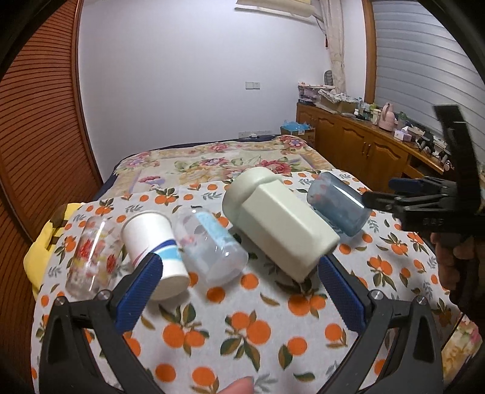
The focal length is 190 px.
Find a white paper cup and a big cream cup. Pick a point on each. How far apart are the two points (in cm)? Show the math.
White paper cup: at (154, 242), depth ≈ 17.5 cm
Big cream cup: at (282, 224), depth ≈ 18.7 cm
Gap in the image plane ≈ 13.3 cm
Depth gap = 18.7 − 17.5 = 1.2 cm
Straight-line distance = √(gap in the image plane² + depth gap²) = √(13.3² + 1.2²) = 13.4 cm
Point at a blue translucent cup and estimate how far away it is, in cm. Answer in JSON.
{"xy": [339, 206], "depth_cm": 24.9}
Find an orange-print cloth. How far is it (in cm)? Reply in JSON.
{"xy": [248, 333], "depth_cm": 15.2}
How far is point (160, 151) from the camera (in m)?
1.212
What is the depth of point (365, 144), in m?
1.249
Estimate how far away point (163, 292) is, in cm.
16.4
